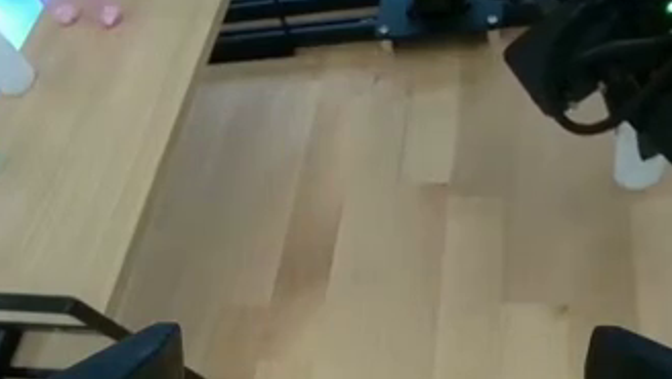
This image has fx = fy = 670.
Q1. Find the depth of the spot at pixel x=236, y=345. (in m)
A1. Approx. 0.533 metres.

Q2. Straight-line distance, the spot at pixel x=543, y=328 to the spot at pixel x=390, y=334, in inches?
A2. Approx. 4.5 inches.

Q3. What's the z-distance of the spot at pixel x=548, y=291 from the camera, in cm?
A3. Approx. 49.3 centimetres.

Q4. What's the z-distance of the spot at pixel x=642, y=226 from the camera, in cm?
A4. Approx. 50.6 centimetres.

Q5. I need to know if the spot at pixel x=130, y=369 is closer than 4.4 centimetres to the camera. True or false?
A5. False.

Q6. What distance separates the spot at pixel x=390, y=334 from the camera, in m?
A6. Approx. 0.505 metres.

